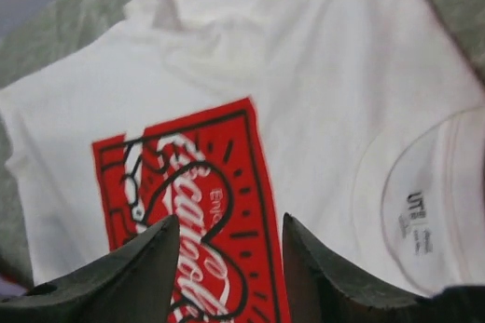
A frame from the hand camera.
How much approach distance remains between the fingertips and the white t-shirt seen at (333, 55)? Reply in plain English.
Roughly 18.3 cm.

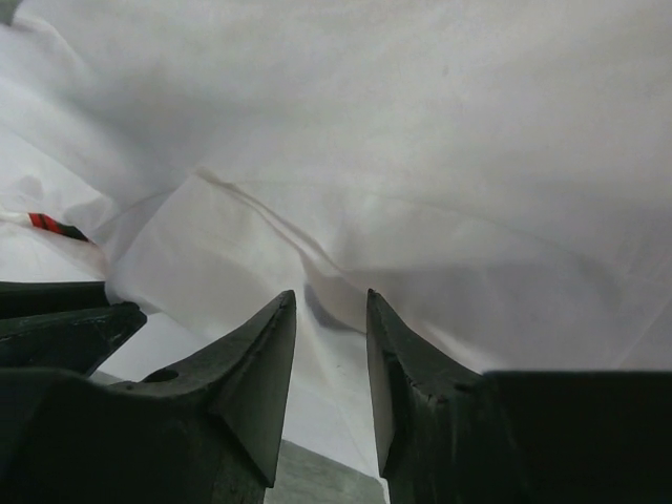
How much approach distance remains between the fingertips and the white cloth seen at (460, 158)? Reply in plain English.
Roughly 2.5 cm.

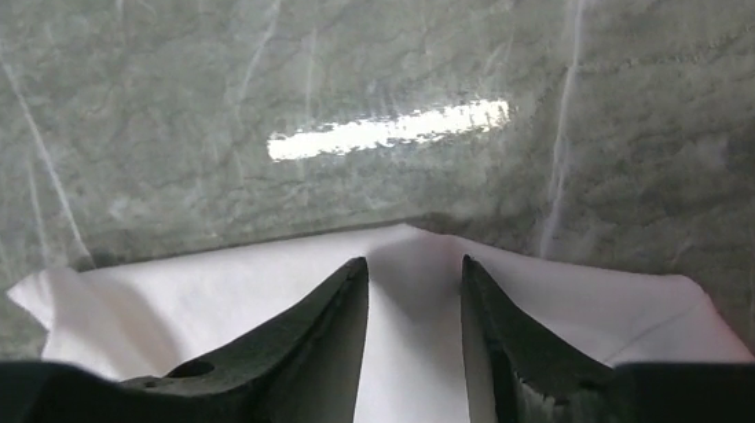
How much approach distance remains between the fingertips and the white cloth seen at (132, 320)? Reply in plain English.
Roughly 0.9 cm.

